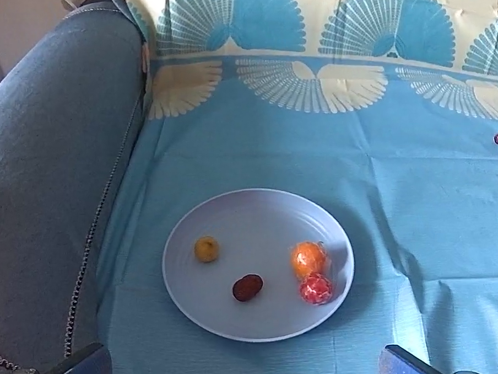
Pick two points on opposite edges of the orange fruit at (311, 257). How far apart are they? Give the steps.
Real span ≈ 3.6 cm
Edges: (291, 263), (326, 253)
Apparent span = √((326 − 291)² + (263 − 253)²) = 36 px
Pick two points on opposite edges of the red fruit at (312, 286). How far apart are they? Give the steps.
Real span ≈ 3.3 cm
Edges: (302, 280), (330, 298)
Apparent span = √((330 − 302)² + (298 − 280)²) = 33 px
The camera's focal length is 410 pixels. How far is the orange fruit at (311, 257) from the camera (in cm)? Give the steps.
Distance from the camera = focal length × real span / apparent span = 410 × 3.6 / 36 = 41.0 cm
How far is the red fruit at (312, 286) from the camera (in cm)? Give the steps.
Distance from the camera = focal length × real span / apparent span = 410 × 3.3 / 33 = 41.0 cm
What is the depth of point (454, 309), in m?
0.388
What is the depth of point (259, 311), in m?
0.395
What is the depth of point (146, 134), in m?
0.597
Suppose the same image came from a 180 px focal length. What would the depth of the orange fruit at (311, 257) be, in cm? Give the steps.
Distance from the camera = focal length × real span / apparent span = 180 × 3.6 / 36 = 18.0 cm
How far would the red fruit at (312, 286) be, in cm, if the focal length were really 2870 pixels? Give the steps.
Distance from the camera = focal length × real span / apparent span = 2870 × 3.3 / 33 = 287.0 cm
